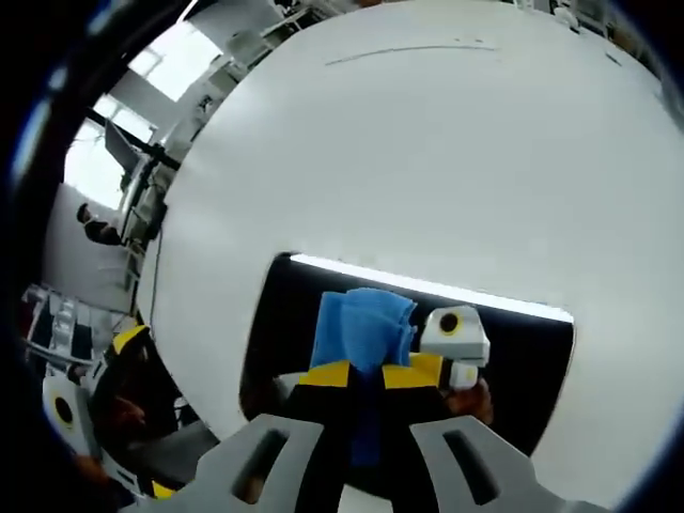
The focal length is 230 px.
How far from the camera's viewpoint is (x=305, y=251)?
0.18m

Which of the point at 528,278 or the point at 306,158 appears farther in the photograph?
the point at 306,158

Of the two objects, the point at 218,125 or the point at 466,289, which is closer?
the point at 466,289

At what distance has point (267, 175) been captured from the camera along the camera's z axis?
0.23 meters

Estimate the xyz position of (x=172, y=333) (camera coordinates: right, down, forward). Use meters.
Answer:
(-0.284, 0.114, 0.251)

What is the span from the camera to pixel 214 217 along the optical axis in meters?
0.26

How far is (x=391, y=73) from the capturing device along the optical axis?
0.688 ft

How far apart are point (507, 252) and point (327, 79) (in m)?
0.34

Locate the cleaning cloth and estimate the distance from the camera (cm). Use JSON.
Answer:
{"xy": [363, 326], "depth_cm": 10.7}

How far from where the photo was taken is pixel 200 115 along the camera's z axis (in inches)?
118.03

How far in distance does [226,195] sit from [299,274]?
0.20 metres

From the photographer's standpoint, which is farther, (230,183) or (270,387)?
(230,183)

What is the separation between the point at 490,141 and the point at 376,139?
0.10m

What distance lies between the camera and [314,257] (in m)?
0.17

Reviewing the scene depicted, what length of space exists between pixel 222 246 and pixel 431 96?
0.929 ft

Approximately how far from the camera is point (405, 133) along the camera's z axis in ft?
0.57

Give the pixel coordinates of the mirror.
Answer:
[524,353]

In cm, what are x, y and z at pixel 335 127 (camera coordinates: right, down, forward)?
(-2.2, -14.3, 21.1)

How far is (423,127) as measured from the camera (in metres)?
0.17
